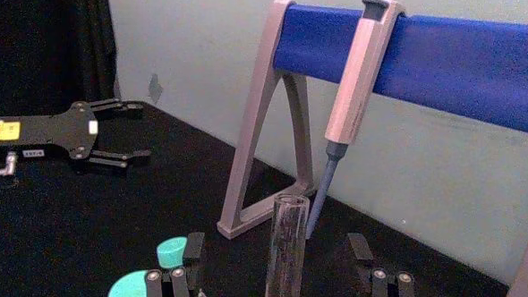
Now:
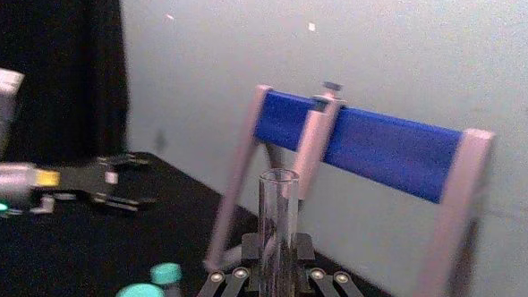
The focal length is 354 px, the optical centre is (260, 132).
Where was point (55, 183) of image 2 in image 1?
[15, 136]
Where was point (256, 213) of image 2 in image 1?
[271, 165]
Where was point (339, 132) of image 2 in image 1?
[398, 51]
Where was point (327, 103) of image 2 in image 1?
[383, 6]
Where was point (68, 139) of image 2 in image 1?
[51, 90]
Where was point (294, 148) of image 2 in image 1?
[332, 77]
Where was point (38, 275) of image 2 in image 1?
[13, 250]
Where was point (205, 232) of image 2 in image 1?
[213, 189]
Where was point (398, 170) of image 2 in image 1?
[496, 97]
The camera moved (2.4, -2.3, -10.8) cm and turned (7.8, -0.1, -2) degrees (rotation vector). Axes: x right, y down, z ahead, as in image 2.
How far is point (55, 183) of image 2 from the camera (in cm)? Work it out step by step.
Match in image 1: (15, 136)
Lens distortion: small
Without the rotation = (15, 136) rotated by (-7.8, 0.1, 2) degrees = (13, 176)
Shift in x = 13 - 55 = -42 px
Pixels from centre = 13 - 260 = -247 px
Depth = (focal length * move right - pixels from centre * move ahead) / shift = (354 * 2.4 - (-247) * (-10.8)) / (-42) = (849.6 - 2667.6) / (-42) = -1818 / (-42) = 43.3 cm
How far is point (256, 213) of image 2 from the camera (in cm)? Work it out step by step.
Match in image 1: (271, 165)
Lens distortion: small
Without the rotation = (271, 165) rotated by (-7.8, 0.1, 2) degrees = (270, 215)
Shift in x = 270 - 256 = 14 px
Pixels from centre = 270 - 260 = 10 px
Depth = (focal length * move right - pixels from centre * move ahead) / shift = (354 * 2.4 - 10 * (-10.8)) / 14 = (849.6 - (-108)) / 14 = 957.6 / 14 = 68.4 cm
